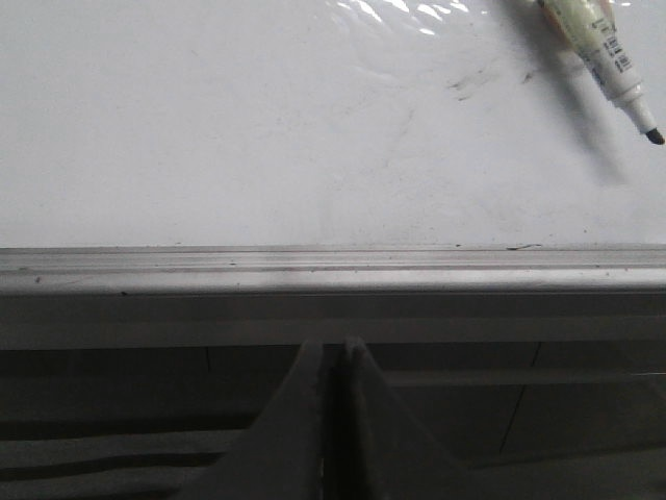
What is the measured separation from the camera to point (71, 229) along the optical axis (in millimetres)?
207

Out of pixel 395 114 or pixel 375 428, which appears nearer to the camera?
pixel 375 428

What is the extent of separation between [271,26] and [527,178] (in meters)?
0.13

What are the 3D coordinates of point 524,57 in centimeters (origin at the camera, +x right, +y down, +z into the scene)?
(8.5, -7.6, 23.0)

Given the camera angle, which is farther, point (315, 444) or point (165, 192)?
point (165, 192)

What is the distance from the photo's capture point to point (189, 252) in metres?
0.21

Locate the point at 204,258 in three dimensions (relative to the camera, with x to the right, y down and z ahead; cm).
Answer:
(-5.3, 1.2, 20.9)

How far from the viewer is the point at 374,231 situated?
219 millimetres

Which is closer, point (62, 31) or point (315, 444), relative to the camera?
point (315, 444)

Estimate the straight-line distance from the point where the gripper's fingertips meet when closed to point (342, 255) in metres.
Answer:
0.10

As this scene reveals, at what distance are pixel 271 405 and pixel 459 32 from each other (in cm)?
19.7

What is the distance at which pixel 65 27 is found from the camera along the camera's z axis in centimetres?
21.2

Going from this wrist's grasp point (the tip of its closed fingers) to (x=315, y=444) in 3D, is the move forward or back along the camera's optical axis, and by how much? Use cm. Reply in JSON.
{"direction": "back", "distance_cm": 4.2}

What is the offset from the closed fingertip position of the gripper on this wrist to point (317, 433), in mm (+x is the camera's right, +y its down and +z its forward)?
(-2, -2, -39)

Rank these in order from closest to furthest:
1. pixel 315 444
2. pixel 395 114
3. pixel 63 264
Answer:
1. pixel 315 444
2. pixel 63 264
3. pixel 395 114

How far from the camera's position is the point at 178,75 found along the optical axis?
0.708ft

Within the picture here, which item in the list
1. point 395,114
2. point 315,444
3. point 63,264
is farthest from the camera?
point 395,114

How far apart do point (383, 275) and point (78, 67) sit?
0.498 feet

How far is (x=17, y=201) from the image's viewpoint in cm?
20.6

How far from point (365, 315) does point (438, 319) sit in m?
0.03

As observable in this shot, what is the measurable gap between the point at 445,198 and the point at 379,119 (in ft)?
0.15

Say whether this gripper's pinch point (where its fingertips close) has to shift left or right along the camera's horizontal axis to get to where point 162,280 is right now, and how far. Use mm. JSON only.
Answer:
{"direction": "left", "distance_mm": 67}

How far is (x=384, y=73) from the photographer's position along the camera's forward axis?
0.22m

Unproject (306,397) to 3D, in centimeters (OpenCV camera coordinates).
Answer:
(-0.5, 2.8, 8.6)

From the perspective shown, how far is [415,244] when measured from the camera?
220 millimetres

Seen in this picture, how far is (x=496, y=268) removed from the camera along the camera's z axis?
0.720 ft

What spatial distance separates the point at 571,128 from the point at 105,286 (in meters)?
0.21
